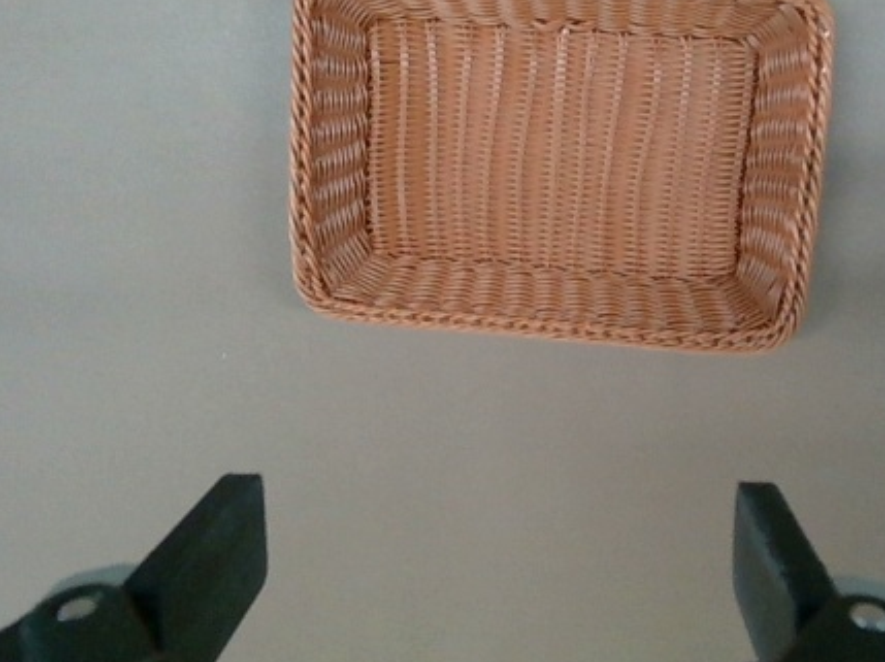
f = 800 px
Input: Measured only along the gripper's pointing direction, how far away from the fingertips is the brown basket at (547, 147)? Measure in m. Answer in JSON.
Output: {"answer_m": 0.425}
